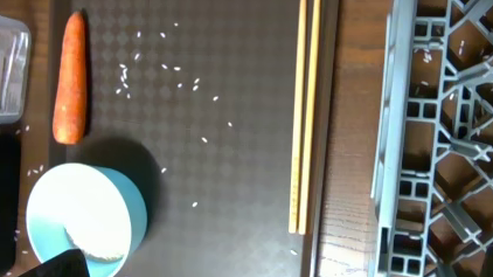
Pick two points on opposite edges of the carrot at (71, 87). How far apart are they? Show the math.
True size ≈ 13.5 cm
Edges: (68, 144), (75, 13)
Apparent size = √((75 - 68)² + (144 - 13)²) = 131 px
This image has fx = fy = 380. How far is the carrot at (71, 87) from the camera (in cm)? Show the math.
Distance from the camera = focal length × true size / apparent size = 380 × 13.5 / 131 = 39.2 cm
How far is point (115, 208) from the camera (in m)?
0.39
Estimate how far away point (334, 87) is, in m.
0.34
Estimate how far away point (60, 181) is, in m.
0.37
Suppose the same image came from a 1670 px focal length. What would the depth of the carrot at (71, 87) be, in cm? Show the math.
Distance from the camera = focal length × true size / apparent size = 1670 × 13.5 / 131 = 172.1 cm
